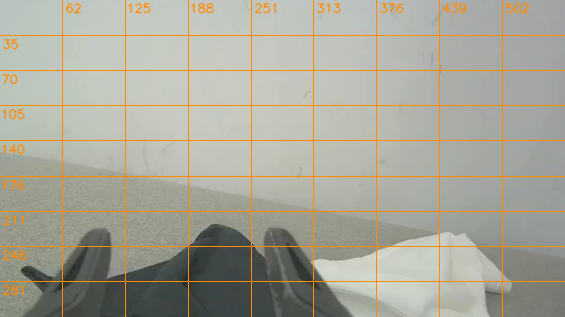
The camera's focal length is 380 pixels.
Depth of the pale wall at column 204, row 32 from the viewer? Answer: 0.555 m
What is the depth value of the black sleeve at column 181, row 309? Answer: 0.220 m
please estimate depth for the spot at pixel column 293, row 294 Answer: 0.082 m
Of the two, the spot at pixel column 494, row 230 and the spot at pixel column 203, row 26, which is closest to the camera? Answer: the spot at pixel column 203, row 26
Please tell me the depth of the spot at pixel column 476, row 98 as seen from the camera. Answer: 0.642 m
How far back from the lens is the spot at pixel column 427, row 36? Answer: 0.597 m
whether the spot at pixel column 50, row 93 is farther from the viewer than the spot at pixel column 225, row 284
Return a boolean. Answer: true
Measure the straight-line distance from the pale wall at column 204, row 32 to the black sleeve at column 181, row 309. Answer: 0.438 m
